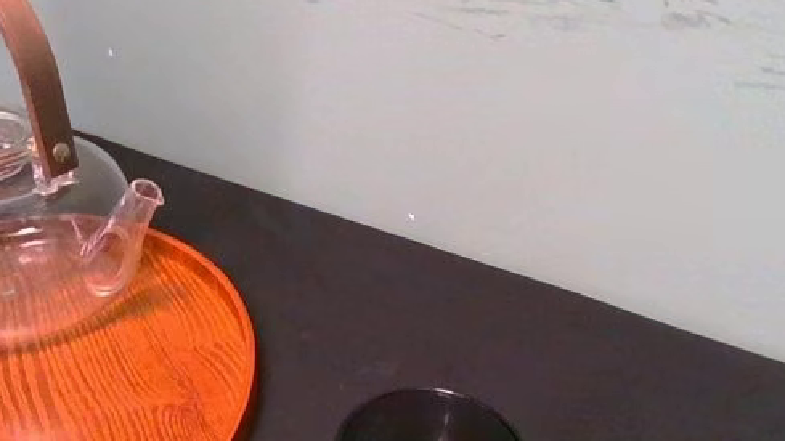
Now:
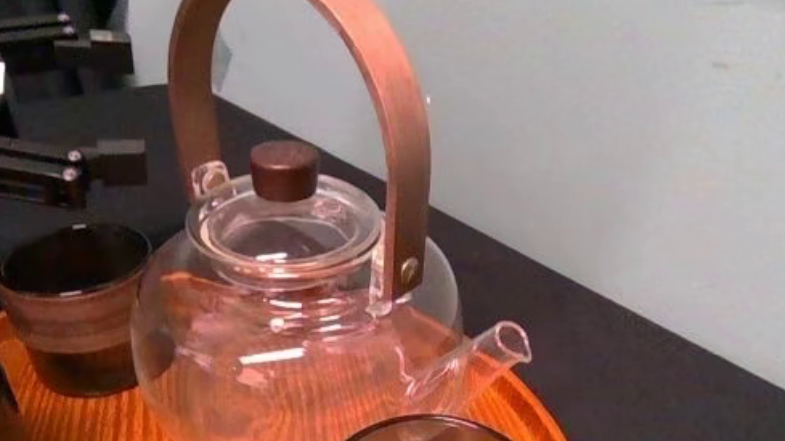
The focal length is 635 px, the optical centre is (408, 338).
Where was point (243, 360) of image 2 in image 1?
out of view
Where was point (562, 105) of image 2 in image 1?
[216, 44]
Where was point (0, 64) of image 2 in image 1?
out of view
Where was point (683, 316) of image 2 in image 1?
[339, 201]
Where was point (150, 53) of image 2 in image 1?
out of view
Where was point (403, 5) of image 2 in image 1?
out of view
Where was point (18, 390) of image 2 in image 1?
out of view
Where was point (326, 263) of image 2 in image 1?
out of view
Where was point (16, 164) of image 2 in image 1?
out of view
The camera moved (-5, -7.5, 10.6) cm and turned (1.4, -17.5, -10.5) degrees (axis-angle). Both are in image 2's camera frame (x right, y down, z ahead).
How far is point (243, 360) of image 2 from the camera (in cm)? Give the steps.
In image 1: out of view, so can't triangulate
Depth by eye ≈ 23.3 cm
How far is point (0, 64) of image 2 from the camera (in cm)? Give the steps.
In image 1: out of view, so can't triangulate
Depth by eye ≈ 27.1 cm
